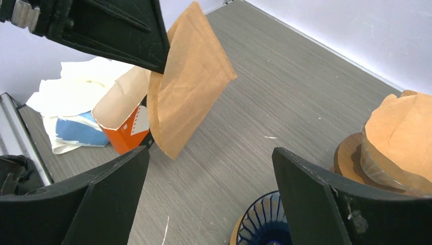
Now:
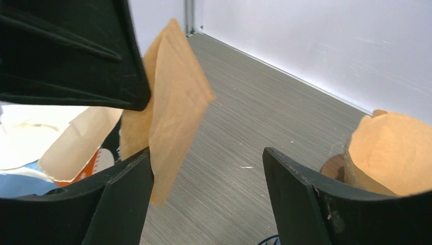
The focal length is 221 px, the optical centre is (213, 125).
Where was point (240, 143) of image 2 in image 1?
[267, 114]
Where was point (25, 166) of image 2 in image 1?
[80, 115]
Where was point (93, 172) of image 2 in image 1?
[133, 125]
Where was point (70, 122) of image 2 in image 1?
[116, 80]
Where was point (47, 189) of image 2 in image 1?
[96, 136]
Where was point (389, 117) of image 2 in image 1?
[418, 99]
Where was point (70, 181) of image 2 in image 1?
[115, 129]
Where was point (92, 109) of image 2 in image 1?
[135, 70]
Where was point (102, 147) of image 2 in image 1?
[141, 104]
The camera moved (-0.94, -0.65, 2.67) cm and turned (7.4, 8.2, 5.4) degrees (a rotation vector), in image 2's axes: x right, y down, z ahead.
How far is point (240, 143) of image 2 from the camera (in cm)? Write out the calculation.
In image 1: (267, 114)
Lens distortion: small
With the camera's turn undone = (267, 114) rotated by (-7.4, -8.2, -5.4) degrees = (235, 139)
Shift in x = 235 - 240 = -5 px, too small to triangulate
Depth by eye: about 47.1 cm
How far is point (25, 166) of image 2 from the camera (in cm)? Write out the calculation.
In image 1: (80, 115)
Lens distortion: small
With the camera's turn undone = (80, 115) rotated by (-7.4, -8.2, -5.4) degrees = (32, 160)
Shift in x = 32 - 25 = 7 px, too small to triangulate
Depth by eye: about 34.6 cm
